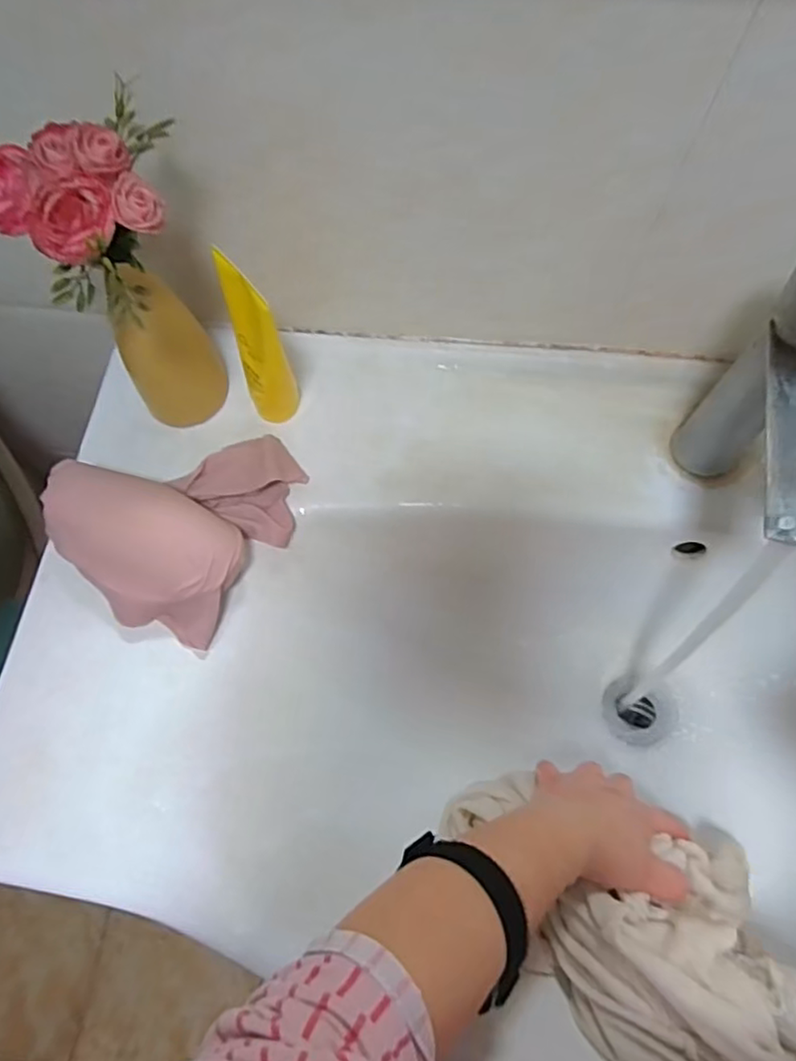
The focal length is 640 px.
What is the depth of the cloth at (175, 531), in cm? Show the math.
Edges: (44, 529), (294, 529)
Physical size: about 18.9 cm
Size in pixels = 294 - 44 = 250 px
Distance = focal length * physical size / size in pixels = 640 * 18.9 / 250 = 48.4 cm
